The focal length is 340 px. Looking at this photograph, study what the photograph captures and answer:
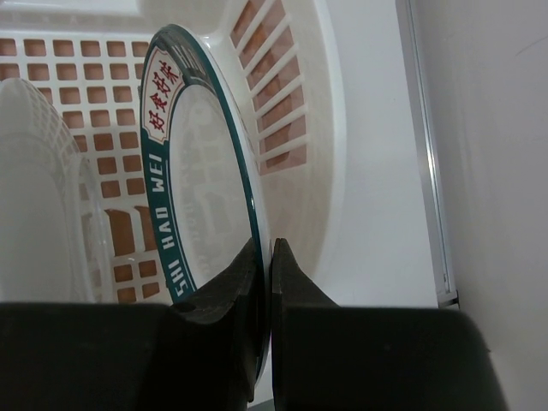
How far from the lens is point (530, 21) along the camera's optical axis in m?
0.363

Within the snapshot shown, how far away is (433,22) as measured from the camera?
1.537 ft

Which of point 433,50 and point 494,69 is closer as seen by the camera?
point 494,69

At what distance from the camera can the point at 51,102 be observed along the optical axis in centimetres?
29.4

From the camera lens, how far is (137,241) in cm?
30.9

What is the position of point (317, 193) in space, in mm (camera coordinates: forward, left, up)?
(230, -24, 7)

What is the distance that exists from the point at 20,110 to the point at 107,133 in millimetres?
158

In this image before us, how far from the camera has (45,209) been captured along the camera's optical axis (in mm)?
153

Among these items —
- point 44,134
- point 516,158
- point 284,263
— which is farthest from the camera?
point 516,158

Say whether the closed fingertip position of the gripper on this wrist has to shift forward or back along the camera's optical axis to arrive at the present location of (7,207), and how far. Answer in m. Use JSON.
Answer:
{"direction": "back", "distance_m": 0.019}

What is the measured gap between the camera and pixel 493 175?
0.428 m

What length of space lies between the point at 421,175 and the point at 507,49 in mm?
173

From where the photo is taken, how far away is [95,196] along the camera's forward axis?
0.303 meters

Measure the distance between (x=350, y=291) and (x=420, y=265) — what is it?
109mm

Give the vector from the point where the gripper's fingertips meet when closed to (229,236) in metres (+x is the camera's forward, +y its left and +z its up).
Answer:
(0.053, 0.025, -0.001)

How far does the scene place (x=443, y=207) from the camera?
47.3 centimetres

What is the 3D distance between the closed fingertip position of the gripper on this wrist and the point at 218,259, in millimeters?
81

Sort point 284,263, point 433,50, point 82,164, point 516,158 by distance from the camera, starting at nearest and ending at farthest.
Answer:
1. point 284,263
2. point 82,164
3. point 516,158
4. point 433,50

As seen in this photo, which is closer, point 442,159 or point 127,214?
point 127,214

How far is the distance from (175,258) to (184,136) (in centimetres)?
9.6

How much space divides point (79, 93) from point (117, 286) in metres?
0.179

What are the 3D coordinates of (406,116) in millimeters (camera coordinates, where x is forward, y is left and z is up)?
(437, -163, 113)

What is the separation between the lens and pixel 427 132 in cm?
46.2

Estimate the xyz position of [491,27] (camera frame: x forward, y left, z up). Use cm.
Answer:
(40.2, -25.4, 21.2)

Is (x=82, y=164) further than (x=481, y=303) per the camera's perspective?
No

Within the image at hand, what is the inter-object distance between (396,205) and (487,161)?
135 millimetres

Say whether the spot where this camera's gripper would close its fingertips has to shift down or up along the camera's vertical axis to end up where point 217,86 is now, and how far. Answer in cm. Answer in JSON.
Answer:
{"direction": "up", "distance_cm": 6.3}
